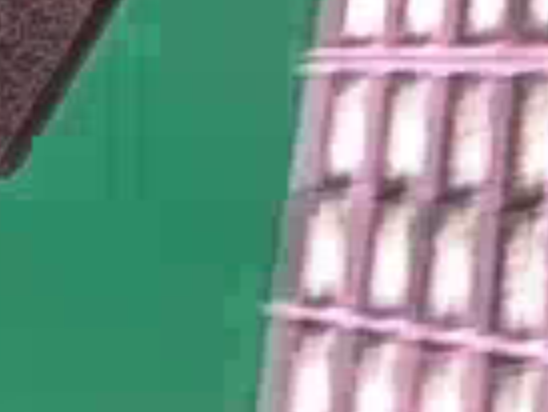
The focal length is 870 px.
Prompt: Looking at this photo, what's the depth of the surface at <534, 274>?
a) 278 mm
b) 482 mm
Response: b) 482 mm

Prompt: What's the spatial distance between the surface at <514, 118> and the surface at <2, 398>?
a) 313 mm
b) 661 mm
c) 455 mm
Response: a) 313 mm

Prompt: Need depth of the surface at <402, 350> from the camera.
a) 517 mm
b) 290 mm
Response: a) 517 mm

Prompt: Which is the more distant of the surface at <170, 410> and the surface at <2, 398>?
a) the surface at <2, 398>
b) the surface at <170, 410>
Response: b) the surface at <170, 410>

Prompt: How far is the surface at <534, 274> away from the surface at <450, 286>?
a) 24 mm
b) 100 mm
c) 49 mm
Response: c) 49 mm

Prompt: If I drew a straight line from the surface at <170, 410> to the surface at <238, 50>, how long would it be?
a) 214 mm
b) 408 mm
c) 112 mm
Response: a) 214 mm

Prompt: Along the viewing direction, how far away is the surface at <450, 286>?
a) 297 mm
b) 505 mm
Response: b) 505 mm

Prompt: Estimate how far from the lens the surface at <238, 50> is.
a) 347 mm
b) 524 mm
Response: b) 524 mm

